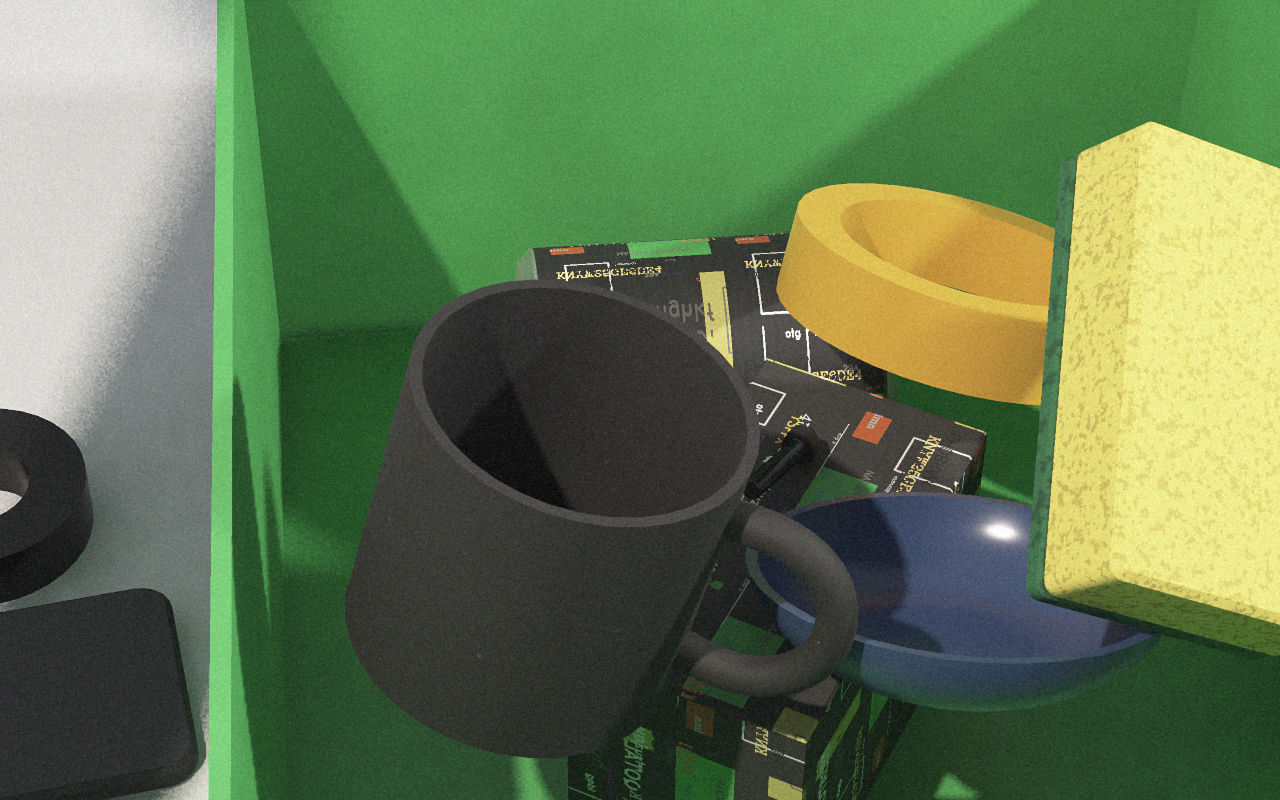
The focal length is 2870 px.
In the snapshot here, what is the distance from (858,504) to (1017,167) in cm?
20.4

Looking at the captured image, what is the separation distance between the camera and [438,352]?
0.671 metres

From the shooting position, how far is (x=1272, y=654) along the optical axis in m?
0.692

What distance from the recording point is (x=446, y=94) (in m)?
0.877

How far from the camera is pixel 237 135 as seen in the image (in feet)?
2.521

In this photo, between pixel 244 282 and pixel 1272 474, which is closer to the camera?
pixel 1272 474

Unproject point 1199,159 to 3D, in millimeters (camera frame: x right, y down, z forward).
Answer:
(133, -57, 679)

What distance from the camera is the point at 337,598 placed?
857 mm

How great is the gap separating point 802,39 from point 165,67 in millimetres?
283

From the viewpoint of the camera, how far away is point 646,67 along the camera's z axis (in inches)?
34.57

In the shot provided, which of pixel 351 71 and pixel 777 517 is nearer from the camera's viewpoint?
pixel 777 517

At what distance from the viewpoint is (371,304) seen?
3.062 ft

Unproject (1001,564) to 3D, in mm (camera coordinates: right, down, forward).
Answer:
(95, 43, 755)

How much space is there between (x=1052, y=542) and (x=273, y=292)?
334 mm

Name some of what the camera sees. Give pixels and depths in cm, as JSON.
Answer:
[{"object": "mug", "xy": [545, 584], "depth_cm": 63.7}]

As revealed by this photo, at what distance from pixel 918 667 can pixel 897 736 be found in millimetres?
153

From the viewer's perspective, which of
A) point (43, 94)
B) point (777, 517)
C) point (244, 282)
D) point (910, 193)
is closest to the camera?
point (777, 517)

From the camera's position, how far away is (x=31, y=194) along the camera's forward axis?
99.7cm
